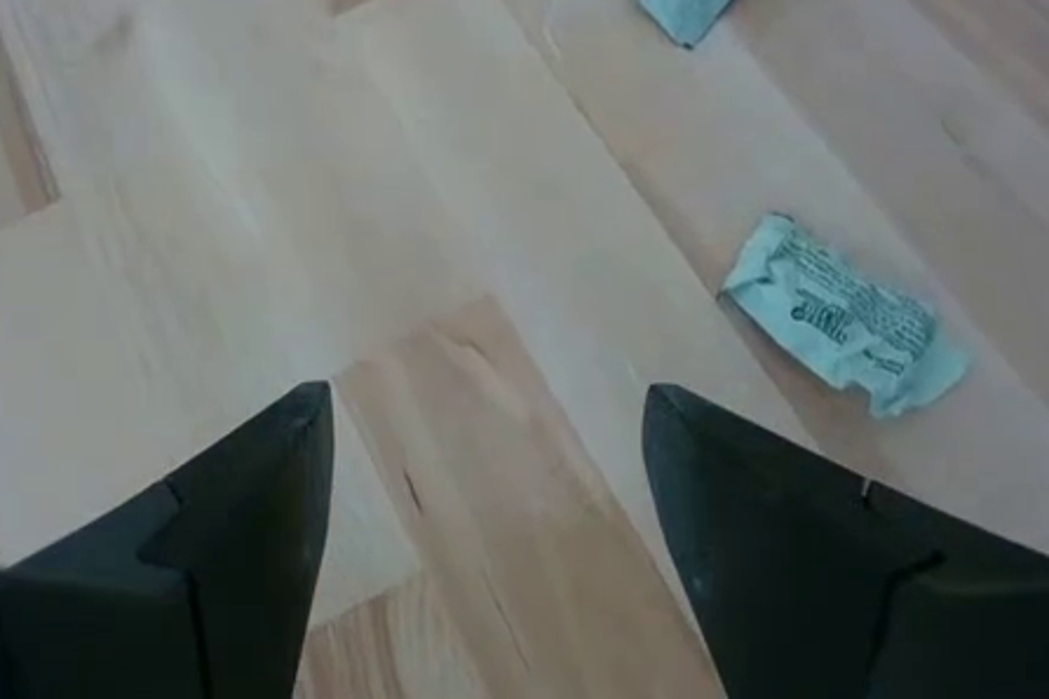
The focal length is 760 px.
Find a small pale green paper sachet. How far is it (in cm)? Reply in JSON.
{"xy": [862, 334], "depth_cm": 16.2}
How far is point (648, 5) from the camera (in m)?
0.199
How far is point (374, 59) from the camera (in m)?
0.208
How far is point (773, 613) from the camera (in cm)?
7.5
